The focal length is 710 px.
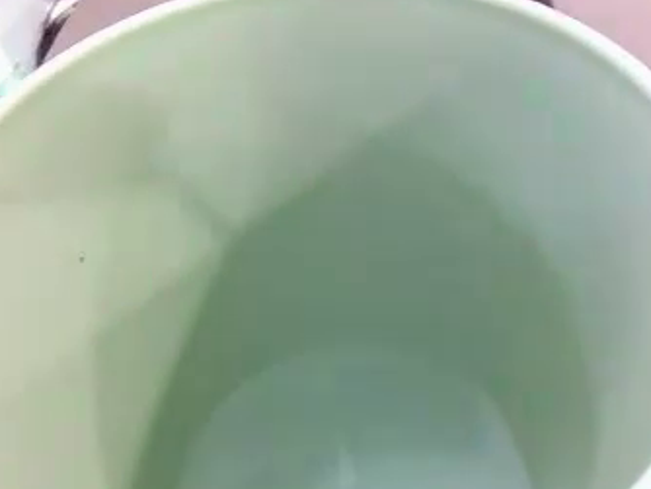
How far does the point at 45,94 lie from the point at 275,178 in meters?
0.047

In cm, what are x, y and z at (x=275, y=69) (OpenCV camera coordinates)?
(-0.9, -3.1, 12.3)

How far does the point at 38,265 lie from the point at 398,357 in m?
0.084

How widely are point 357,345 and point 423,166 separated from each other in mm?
50

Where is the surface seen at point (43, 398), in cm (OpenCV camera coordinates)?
(-4.6, 2.5, 10.7)

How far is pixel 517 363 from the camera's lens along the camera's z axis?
0.137m

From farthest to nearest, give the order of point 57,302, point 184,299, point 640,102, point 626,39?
1. point 626,39
2. point 184,299
3. point 57,302
4. point 640,102

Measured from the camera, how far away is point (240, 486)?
166 mm

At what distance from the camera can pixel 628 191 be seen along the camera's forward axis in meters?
0.095

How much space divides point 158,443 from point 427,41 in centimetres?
9.5

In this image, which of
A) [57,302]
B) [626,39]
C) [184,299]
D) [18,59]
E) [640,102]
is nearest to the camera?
[640,102]

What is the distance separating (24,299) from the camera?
10.5 centimetres

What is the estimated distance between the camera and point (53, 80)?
4.17 inches

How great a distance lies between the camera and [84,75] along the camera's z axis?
0.110 m

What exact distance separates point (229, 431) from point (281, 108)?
0.077 m

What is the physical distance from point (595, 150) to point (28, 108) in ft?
0.286

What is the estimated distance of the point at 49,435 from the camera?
10.5cm

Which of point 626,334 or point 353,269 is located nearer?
point 626,334

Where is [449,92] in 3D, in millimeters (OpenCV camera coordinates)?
(21, -26, 117)

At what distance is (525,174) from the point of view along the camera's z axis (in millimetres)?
115

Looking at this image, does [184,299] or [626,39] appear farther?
[626,39]

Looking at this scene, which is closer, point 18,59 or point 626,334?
point 626,334

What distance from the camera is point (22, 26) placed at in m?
0.816
